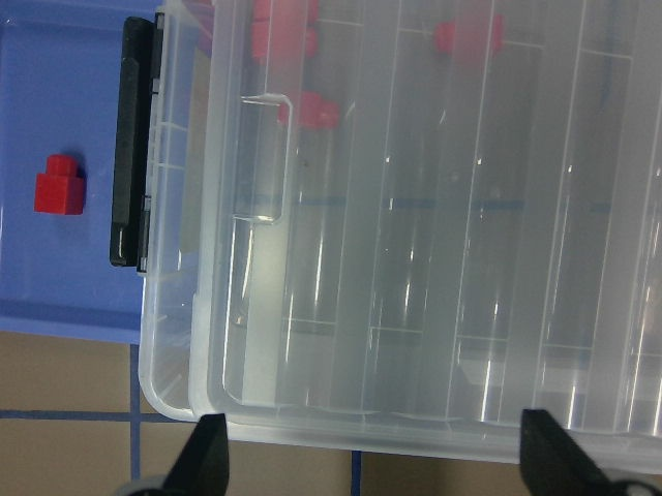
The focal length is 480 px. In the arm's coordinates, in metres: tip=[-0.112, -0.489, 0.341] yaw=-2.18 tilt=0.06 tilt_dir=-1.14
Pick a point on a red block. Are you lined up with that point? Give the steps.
Red block: at (60, 188)
Going straight down, the gripper lands at: (338, 286)
Error right in the picture ≈ -0.264 m
Error up in the picture ≈ 0.104 m
Picture right, in the arm's axes = (cos(yaw), sin(yaw)) = (cos(-2.18), sin(-2.18)) = (-0.572, -0.820)
Picture up, in the arm's axes = (-sin(yaw), cos(yaw)) = (0.820, -0.572)
Move = error right × picture right + error up × picture up = -0.264 × (-0.572, -0.820) + 0.104 × (0.820, -0.572) = (0.236, 0.157) m
Target = tip + move = (-0.112, -0.489) + (0.236, 0.157) = (0.124, -0.332) m
Length of the move = √(0.236² + 0.157²) = 0.283 m
Lined up (within 0.02 m)? 0.283 ≥ 0.02, so no
